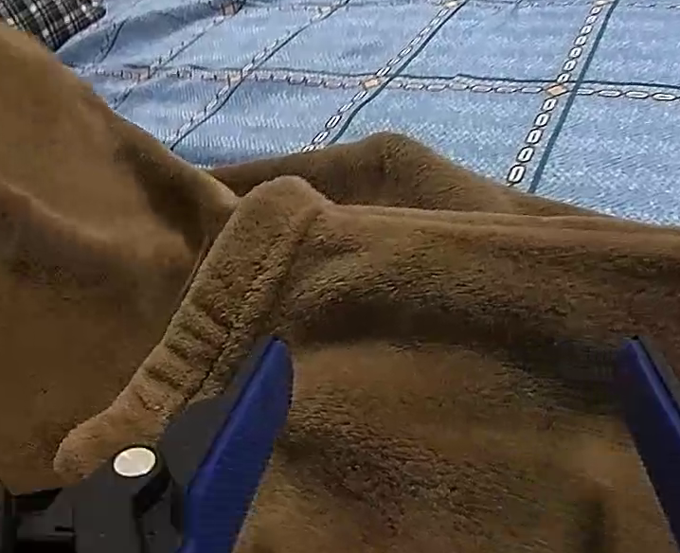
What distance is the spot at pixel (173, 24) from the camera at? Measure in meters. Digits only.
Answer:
0.581
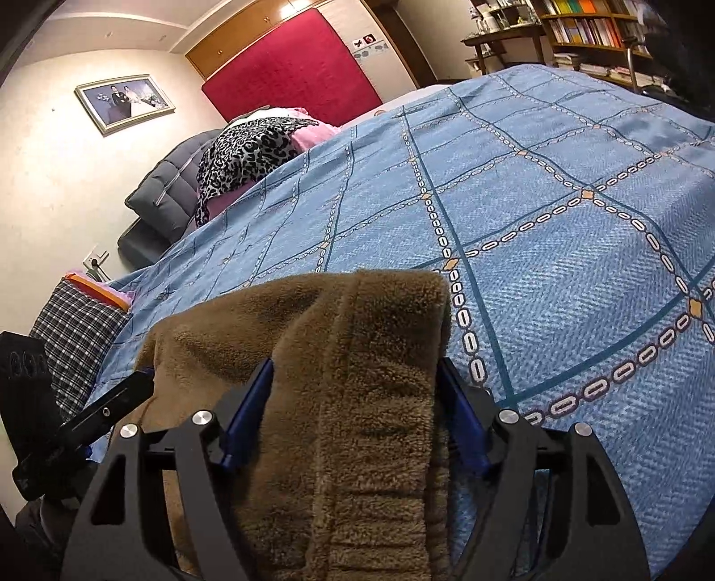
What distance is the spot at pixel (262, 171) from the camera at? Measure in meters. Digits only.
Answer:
0.996
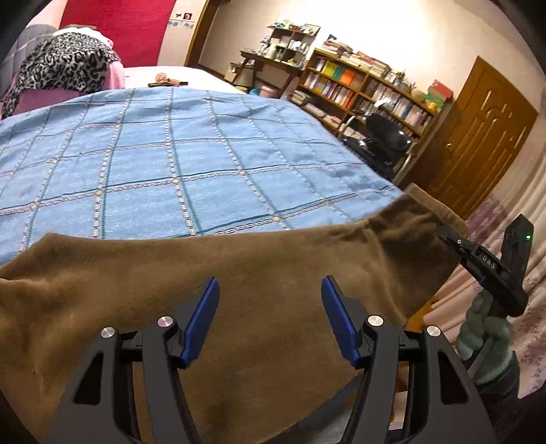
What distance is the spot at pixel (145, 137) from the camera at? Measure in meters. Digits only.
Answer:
0.364
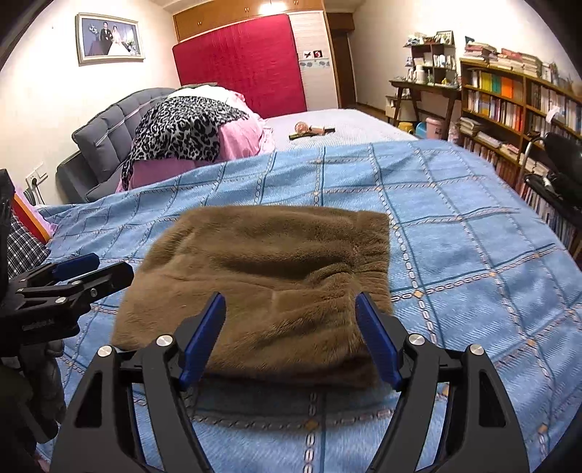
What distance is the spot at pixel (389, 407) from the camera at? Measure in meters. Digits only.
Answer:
0.141
